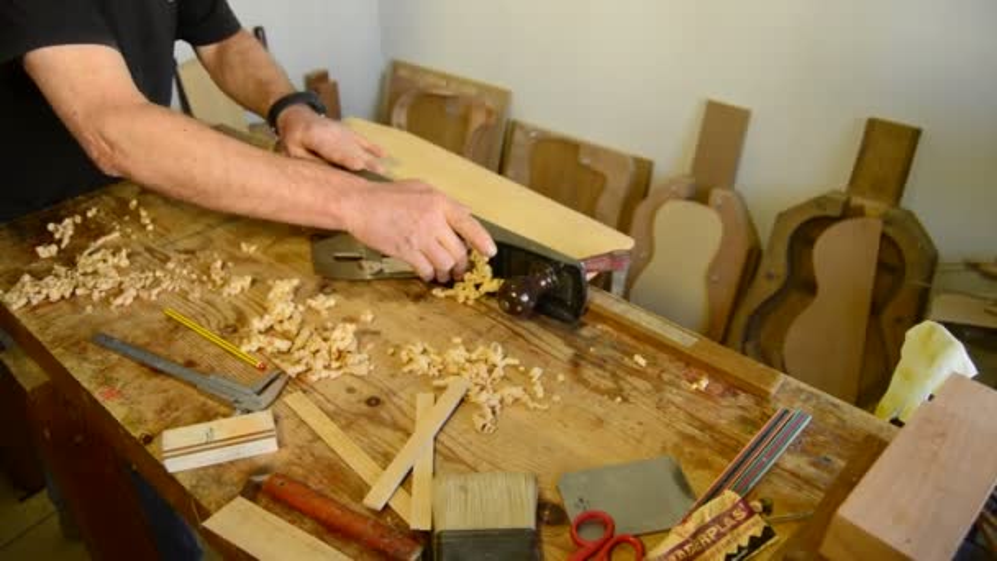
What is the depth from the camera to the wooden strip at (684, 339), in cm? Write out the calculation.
Opposite edges: (590, 299), (775, 388)
True size across the view: about 32.3 cm
Size in the image = sqrt((775 - 590)^2 + (388 - 299)^2) = 205 px
Focal length: about 670 px
Depth = focal length * true size / size in the image = 670 * 32.3 / 205 = 105.6 cm
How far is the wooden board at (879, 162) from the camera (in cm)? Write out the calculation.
Opposite edges: (895, 121), (871, 200)
True size across the view: about 22.4 cm
Size in the image = sqrt((895 - 871)^2 + (200 - 121)^2) = 83 px
Depth = focal length * true size / size in the image = 670 * 22.4 / 83 = 180.8 cm
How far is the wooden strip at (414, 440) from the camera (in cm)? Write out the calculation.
Opposite edges: (465, 378), (369, 508)
True size across the view: about 21.2 cm
Size in the image = sqrt((465 - 369)^2 + (508 - 378)^2) = 162 px
Depth = focal length * true size / size in the image = 670 * 21.2 / 162 = 87.7 cm
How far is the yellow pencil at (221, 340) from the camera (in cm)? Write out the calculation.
Opposite edges: (164, 310), (266, 369)
True size across the view: about 19.0 cm
Size in the image = sqrt((266 - 164)^2 + (369 - 310)^2) = 118 px
Depth = focal length * true size / size in the image = 670 * 19.0 / 118 = 107.9 cm
